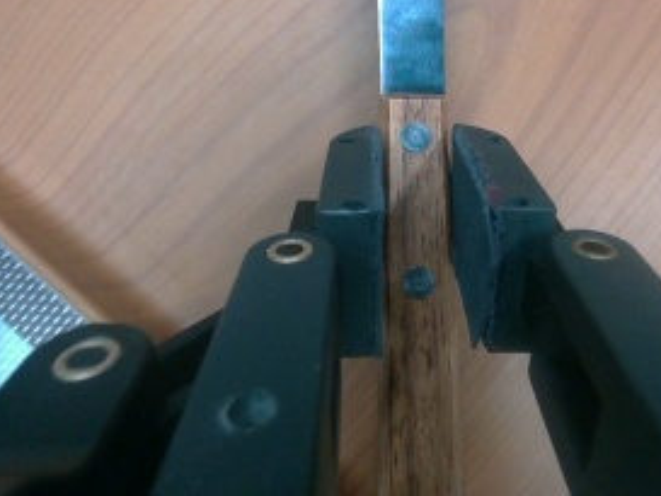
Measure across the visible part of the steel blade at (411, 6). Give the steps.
True span ≈ 1.4 cm
Endpoints: (378, 6), (444, 6)
Apparent span = 444 − 378 = 66 px
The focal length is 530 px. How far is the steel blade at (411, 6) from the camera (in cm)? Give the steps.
Distance = focal length × true span / apparent span = 530 × 1.4 / 66 = 11.2 cm
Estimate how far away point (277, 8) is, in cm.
15.1
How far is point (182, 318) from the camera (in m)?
0.14
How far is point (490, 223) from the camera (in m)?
0.09
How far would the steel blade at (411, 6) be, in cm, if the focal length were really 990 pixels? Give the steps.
Distance = focal length × true span / apparent span = 990 × 1.4 / 66 = 21.0 cm
